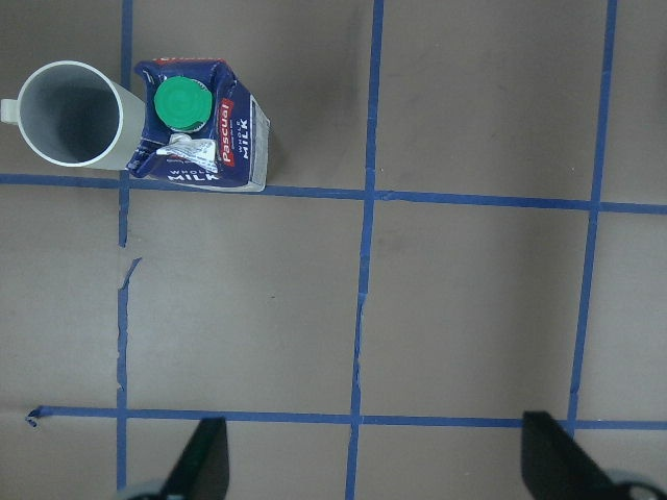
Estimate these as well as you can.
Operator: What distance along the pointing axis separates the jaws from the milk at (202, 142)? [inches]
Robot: Roughly 5.9 inches ahead of the tips.
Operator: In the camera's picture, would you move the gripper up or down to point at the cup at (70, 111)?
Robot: Move the hand up.
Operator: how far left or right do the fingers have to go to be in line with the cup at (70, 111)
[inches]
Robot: Approximately 10.2 inches to the left.
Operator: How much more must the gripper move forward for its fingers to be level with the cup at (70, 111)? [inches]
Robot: It's 12.1 inches.
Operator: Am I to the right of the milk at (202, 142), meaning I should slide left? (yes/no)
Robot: yes
